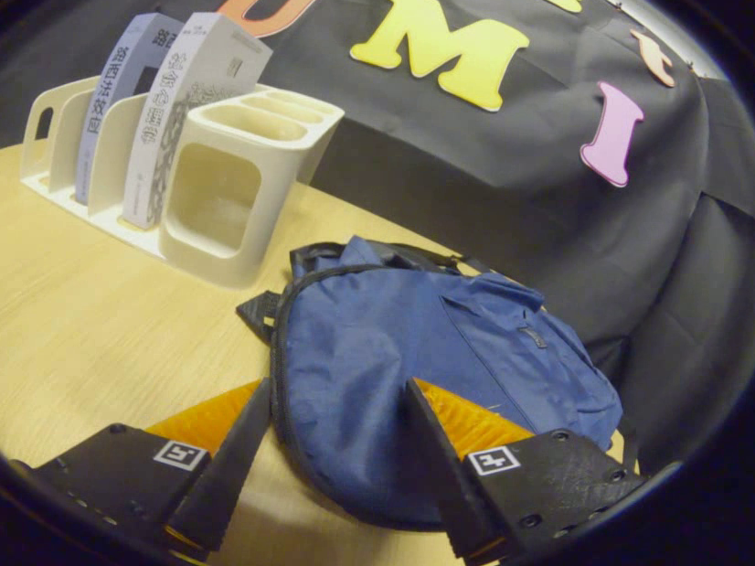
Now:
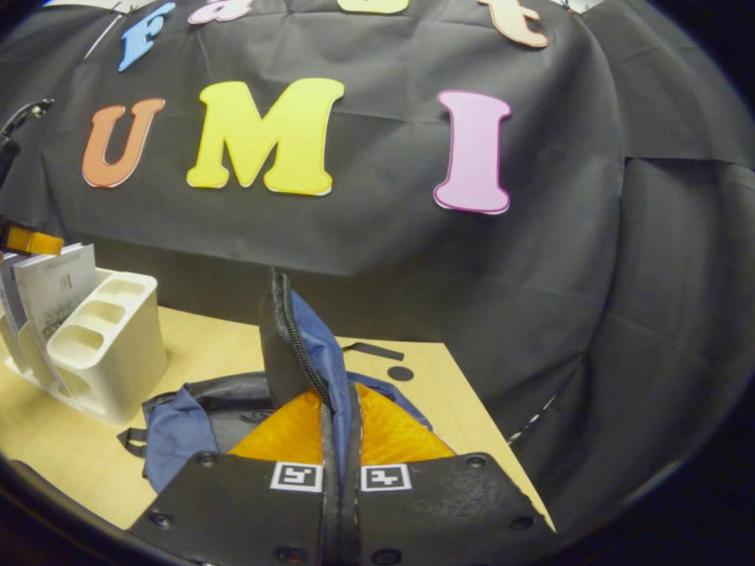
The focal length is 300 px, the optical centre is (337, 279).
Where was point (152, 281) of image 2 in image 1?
[338, 110]
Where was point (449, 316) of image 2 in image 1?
[542, 261]
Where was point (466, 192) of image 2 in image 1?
[602, 159]
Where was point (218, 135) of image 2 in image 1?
[400, 28]
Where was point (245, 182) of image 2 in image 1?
[418, 72]
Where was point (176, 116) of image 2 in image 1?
[350, 2]
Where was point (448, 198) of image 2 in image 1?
[589, 157]
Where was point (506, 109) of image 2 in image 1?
[641, 115]
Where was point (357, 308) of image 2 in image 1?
[480, 222]
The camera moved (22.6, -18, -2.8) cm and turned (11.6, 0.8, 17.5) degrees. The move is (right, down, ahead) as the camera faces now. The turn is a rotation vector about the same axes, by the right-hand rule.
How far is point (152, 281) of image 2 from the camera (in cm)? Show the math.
Match in image 1: (338, 110)
Lens distortion: too large to triangulate
Depth by eye ~ 42.8 cm
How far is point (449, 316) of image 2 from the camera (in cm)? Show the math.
Match in image 1: (542, 261)
Lens distortion: too large to triangulate
Depth by eye ~ 65.1 cm
